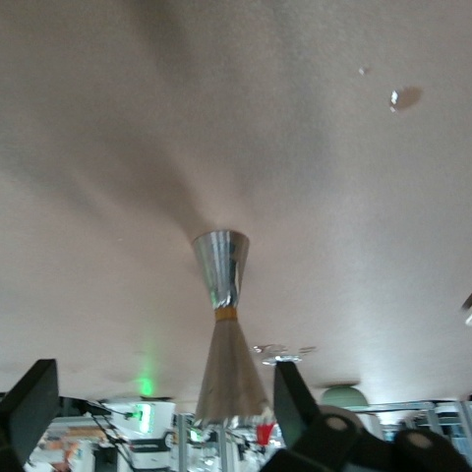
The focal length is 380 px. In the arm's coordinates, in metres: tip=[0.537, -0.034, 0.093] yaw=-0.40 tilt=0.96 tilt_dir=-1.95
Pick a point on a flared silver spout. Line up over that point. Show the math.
Flared silver spout: at (233, 397)
Spot straight below the gripper: (163, 194)
Offset right in the picture ≈ 0.032 m
Offset up in the picture ≈ -0.042 m
Picture right, in the arm's axes = (cos(yaw), sin(yaw)) = (cos(-0.40), sin(-0.40)) = (0.921, -0.389)
Picture up, in the arm's axes = (-sin(yaw), cos(yaw)) = (0.389, 0.921)
Move = offset right × picture right + offset up × picture up = 0.032 × (0.921, -0.389) + (-0.042) × (0.389, 0.921) = (0.013, -0.051) m
Target = tip + move = (0.537, -0.034) + (0.013, -0.051) = (0.550, -0.085) m
Length of the move = √(0.013² + (-0.051)²) = 0.053 m
Already lined up (within 0.02 m)? 0.053 ≥ 0.02, so no
